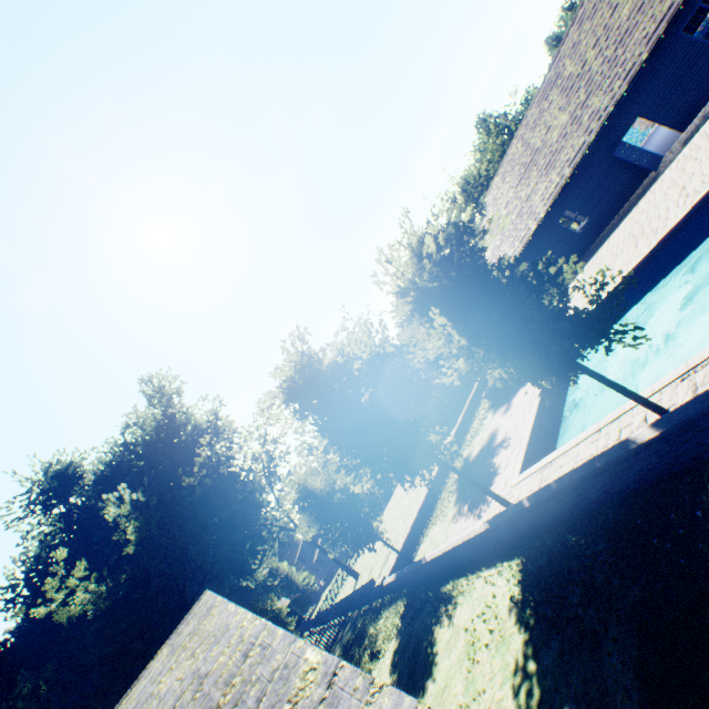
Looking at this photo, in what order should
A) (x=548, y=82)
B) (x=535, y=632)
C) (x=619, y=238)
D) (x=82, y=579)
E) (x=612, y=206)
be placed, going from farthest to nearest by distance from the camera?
(x=82, y=579) > (x=548, y=82) > (x=612, y=206) > (x=619, y=238) > (x=535, y=632)

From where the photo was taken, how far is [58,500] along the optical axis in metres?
39.5

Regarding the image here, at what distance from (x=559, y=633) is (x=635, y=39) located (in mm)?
24517

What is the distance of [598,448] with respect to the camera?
8547mm

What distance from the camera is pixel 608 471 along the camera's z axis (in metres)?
6.67

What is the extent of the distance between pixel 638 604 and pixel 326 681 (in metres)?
5.76

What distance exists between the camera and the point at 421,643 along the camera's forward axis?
462 inches

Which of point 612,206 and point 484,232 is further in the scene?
point 612,206

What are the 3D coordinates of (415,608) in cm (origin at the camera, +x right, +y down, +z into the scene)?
(242, 1002, 1397)

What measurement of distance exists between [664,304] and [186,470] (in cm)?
3923

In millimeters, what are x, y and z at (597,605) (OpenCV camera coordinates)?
(4067, 4197, 5930)

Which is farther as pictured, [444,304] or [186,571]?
[186,571]

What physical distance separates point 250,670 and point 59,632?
43.3m

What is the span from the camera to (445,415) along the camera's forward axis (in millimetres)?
38469

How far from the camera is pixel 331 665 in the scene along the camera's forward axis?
205 cm

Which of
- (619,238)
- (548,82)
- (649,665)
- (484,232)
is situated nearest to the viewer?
(649,665)

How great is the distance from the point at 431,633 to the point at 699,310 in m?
13.9

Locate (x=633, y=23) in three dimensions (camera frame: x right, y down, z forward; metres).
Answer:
(13.32, -15.81, 16.95)

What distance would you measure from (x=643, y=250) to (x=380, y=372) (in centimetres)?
1119

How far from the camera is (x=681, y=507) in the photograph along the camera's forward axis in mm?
5430

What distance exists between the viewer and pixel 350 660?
61.9 ft

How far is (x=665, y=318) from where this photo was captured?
44.8 feet

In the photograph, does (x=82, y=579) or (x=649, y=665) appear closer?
(x=649, y=665)
